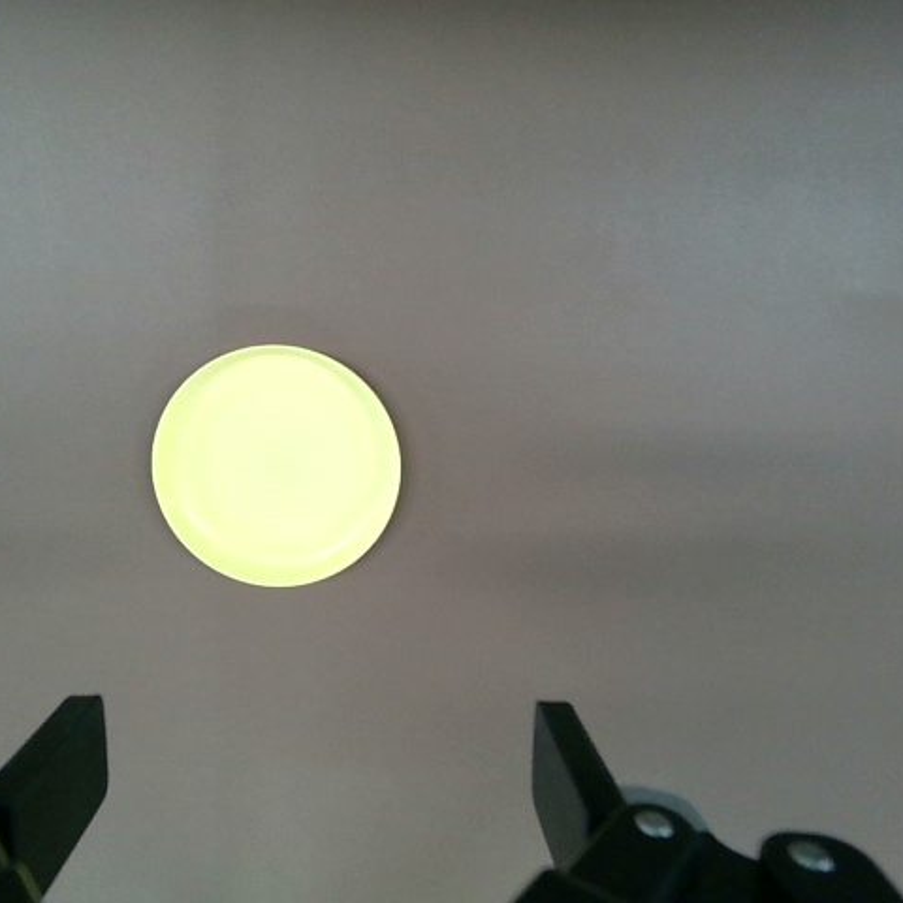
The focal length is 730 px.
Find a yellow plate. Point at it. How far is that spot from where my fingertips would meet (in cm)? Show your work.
Where the fingertips would meet: pixel (327, 719), depth ~ 16.4 cm
Yellow plate: pixel (277, 446), depth ~ 55.3 cm
Forward = object depth - fingertip depth = 55.3 - 16.4 = 38.9 cm
Right of the fingertips ~ -6.3 cm
Down from the fingertips ~ -6.6 cm
Total distance = sqrt(forward**2 + right**2 + down**2) = sqrt(38.9**2 + (-6.3)**2 + (-6.6)**2) = 40.0 cm
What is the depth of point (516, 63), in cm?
50.5
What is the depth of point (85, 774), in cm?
14.1
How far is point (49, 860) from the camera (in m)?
0.122
